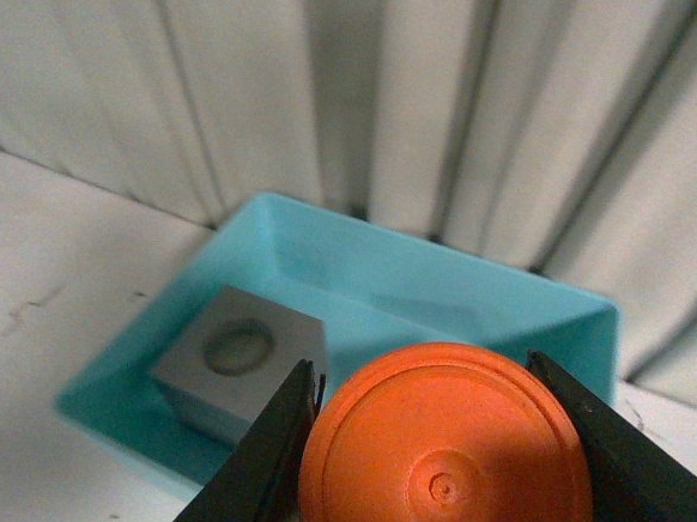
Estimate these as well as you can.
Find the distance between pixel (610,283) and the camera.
Around 13.3 inches.
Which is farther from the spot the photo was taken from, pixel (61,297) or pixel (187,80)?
Pixel (61,297).
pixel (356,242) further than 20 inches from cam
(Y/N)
N.
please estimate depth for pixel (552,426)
Around 2.9 inches.
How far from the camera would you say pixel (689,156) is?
Around 9.9 inches.
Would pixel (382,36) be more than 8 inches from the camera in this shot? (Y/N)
Y.
